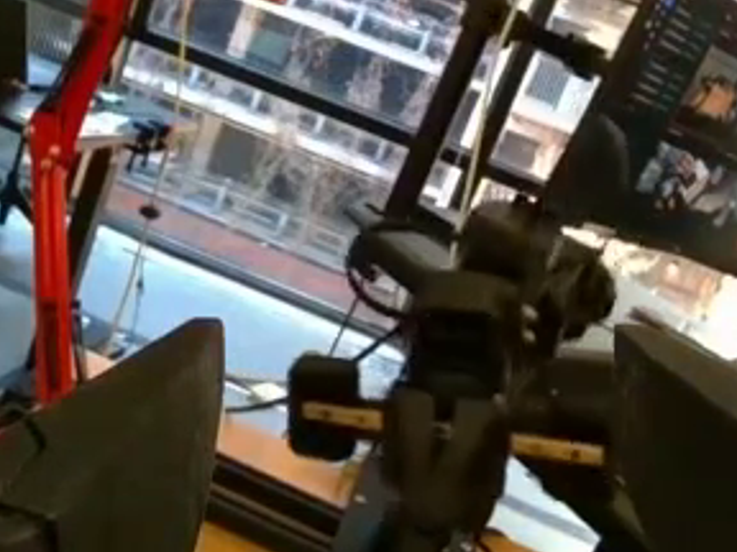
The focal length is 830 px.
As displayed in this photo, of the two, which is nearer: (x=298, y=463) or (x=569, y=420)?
(x=569, y=420)

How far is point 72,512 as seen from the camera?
62 millimetres

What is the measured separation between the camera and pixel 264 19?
3.378 m

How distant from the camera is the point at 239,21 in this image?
3.387 metres

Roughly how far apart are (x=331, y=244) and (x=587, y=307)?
3.009 metres

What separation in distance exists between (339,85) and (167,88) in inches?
29.17

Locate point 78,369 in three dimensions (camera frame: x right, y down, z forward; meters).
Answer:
(-0.227, 0.072, 0.643)

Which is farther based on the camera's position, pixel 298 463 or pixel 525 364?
pixel 298 463

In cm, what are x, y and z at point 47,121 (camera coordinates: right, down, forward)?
(-24.3, -11.7, 60.9)

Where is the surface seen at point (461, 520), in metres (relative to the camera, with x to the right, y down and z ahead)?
(0.049, 0.129, 0.454)

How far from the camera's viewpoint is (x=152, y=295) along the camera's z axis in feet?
10.094

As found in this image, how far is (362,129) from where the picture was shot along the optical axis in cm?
343.3

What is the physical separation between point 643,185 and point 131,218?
2.419m

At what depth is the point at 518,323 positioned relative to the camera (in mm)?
480

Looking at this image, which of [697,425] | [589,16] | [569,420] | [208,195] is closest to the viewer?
[697,425]

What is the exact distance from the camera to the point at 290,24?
337.2 centimetres

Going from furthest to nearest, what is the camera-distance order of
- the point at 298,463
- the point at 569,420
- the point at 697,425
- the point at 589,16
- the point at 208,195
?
the point at 208,195 → the point at 589,16 → the point at 298,463 → the point at 569,420 → the point at 697,425

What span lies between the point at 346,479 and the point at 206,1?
9.721 feet

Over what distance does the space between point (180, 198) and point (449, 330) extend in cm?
321.0

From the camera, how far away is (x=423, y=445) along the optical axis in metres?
0.459

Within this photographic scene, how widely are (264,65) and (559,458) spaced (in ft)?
10.331

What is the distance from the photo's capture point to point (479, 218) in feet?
1.746
